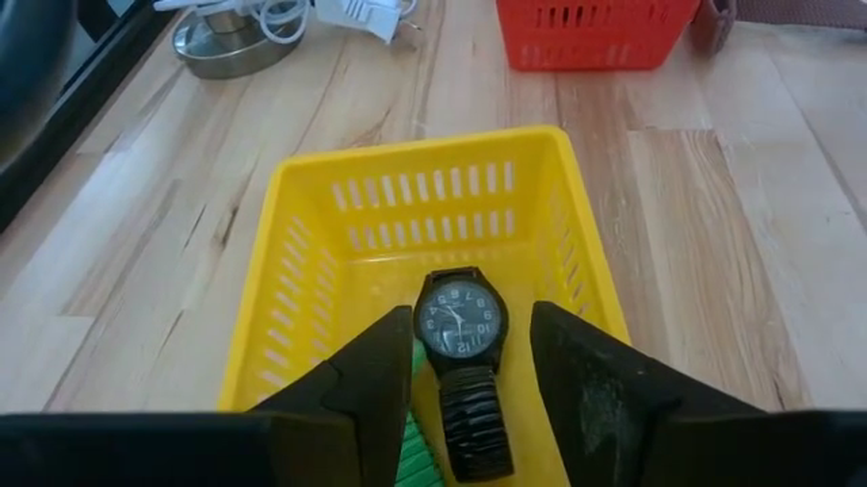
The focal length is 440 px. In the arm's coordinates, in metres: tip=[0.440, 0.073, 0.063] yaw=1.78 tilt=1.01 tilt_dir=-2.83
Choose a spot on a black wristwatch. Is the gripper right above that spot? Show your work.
Black wristwatch: pixel (461, 355)
Where the gripper would land: (489, 389)
Offset right in the picture ≈ -0.009 m
Offset up in the picture ≈ 0.014 m
Picture right, in the arm's axes = (cos(yaw), sin(yaw)) = (cos(1.78), sin(1.78)) = (-0.208, 0.978)
Picture up, in the arm's axes = (-sin(yaw), cos(yaw)) = (-0.978, -0.208)
Move = offset right · picture right + offset up · picture up = -0.009 · (-0.208, 0.978) + 0.014 · (-0.978, -0.208) = (-0.012, -0.012) m
Target = tip + move = (0.440, 0.073) + (-0.012, -0.012) = (0.428, 0.061) m
Distance to move = √((-0.012)² + (-0.012)²) = 0.017 m
Lined up (within 0.02 m)? 0.017 < 0.02, so yes
